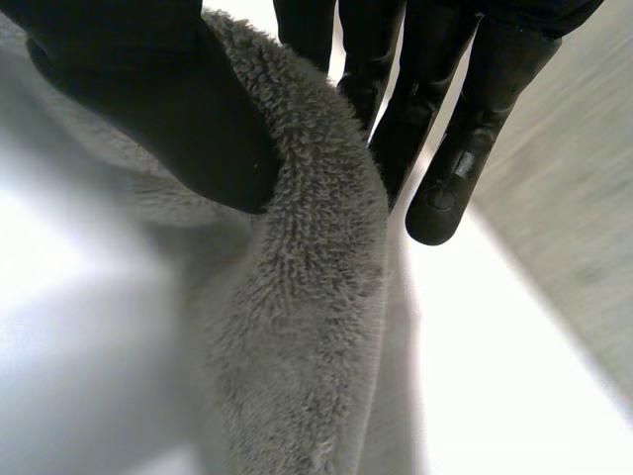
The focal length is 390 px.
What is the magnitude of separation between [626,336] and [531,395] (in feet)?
0.739

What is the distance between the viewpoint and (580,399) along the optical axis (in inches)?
17.57

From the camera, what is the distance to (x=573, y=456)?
38.1cm

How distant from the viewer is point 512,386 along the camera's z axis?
399mm

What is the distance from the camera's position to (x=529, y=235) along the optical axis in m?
0.592

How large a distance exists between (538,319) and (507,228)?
0.162 metres

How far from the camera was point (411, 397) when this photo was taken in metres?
0.334

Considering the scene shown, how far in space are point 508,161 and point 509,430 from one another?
40.5 cm

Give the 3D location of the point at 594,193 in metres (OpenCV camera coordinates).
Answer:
(0.390, -0.056, 0.534)

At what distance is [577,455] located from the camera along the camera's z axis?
385 mm

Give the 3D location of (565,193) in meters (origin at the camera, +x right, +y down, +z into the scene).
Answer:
(0.364, -0.059, 0.558)

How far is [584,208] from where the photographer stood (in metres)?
0.544

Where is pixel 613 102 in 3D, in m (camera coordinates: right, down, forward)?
(0.402, -0.176, 0.516)

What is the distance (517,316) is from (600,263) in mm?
164

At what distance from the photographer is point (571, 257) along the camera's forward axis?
557 mm

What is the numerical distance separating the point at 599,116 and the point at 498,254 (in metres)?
0.230

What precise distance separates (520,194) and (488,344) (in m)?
0.286

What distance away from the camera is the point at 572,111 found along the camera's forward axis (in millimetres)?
547
